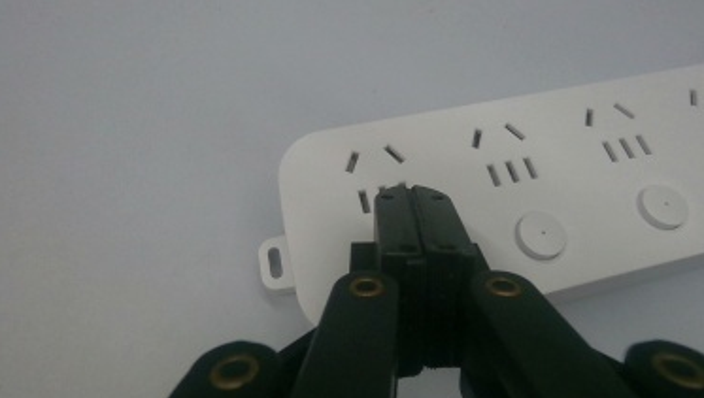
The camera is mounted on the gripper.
| the surface at x=153, y=372 depth (metres) | 0.131 |
| the surface at x=576, y=116 ↔ the power strip at x=569, y=195 distance (metres) | 0.032 |
| the surface at x=376, y=42 → the surface at x=153, y=372 length (metres) | 0.160 |
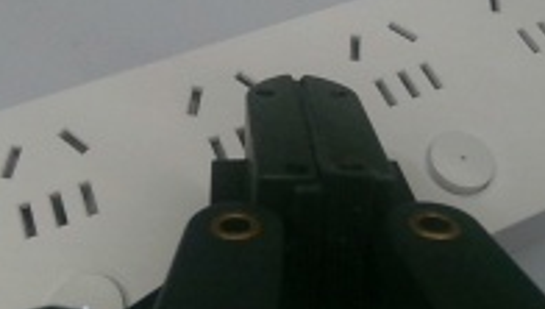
| the power strip at x=101, y=173 depth (metres) | 0.127 |
| the power strip at x=101, y=173 ↔ the round button at x=460, y=162 distance (metres) | 0.077 |
| the surface at x=526, y=6 → the surface at x=532, y=260 length (metres) | 0.065 |
